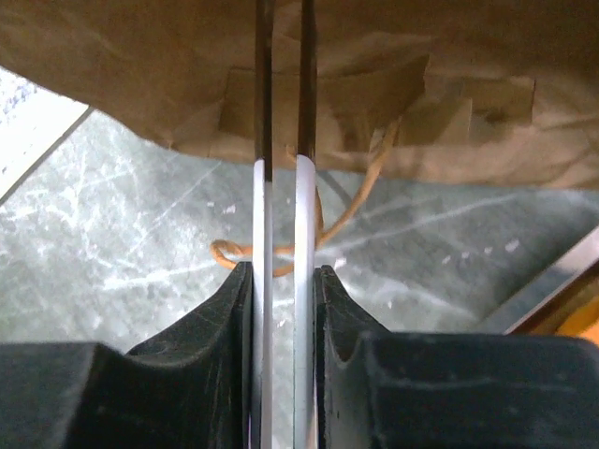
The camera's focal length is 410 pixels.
- How far back from the lens is point (220, 206) (mm)?
- That's 228 millimetres.
- the depth at point (25, 300) (mm)?
- Point (25, 300) sits about 257 millimetres away.
- Estimate the camera's range to point (421, 122). (in mm)
- It's 197 millimetres away.
